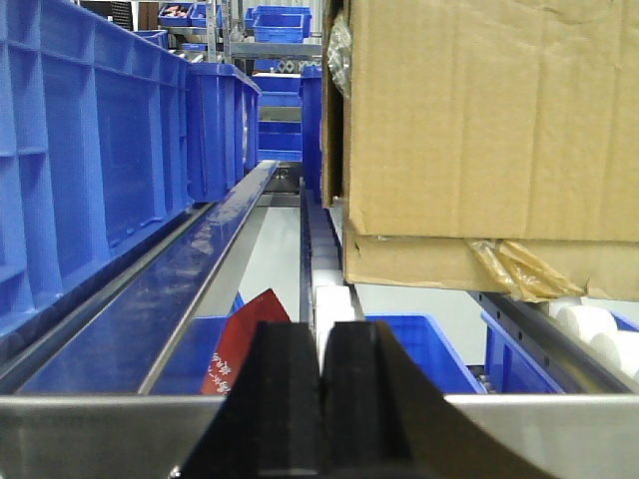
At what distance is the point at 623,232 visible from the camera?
0.30 metres

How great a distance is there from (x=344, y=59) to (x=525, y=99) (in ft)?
0.35

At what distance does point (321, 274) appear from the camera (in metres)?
0.35

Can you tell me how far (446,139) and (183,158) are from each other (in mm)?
352

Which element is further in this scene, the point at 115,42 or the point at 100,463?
the point at 115,42

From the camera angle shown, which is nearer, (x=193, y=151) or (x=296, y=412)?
(x=296, y=412)

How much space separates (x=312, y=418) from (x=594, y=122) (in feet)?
0.90

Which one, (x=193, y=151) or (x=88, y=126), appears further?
(x=193, y=151)

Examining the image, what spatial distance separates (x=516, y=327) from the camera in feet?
1.07

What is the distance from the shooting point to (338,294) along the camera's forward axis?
1.033 ft

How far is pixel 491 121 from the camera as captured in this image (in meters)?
0.29

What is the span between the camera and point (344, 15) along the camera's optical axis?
0.30 meters

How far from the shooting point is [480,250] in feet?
1.00

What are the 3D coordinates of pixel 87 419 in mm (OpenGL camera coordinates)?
(-62, -52, -133)

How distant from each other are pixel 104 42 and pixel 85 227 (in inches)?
4.89

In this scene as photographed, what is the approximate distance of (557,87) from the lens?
28.2 centimetres

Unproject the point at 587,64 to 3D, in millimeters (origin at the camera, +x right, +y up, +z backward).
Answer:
(150, 91, -279)

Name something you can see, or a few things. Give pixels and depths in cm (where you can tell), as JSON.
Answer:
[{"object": "red packet", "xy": [245, 340]}, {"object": "cardboard box", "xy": [489, 131], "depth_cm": 28.9}]
